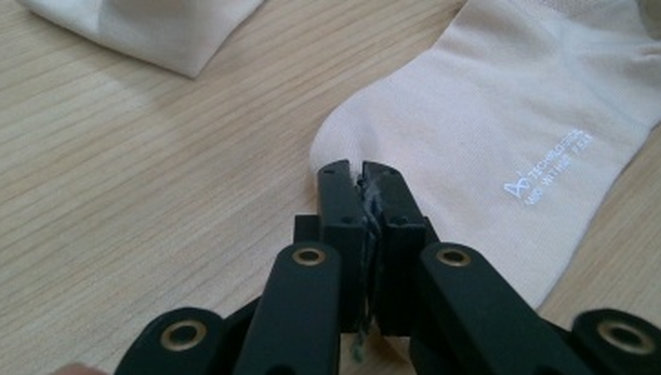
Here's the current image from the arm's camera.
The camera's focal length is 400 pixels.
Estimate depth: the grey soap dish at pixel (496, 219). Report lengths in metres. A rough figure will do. not found
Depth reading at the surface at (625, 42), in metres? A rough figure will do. 0.17 meters
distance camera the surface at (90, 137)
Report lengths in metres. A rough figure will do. 0.13 meters
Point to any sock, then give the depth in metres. (496, 153), 0.13 meters
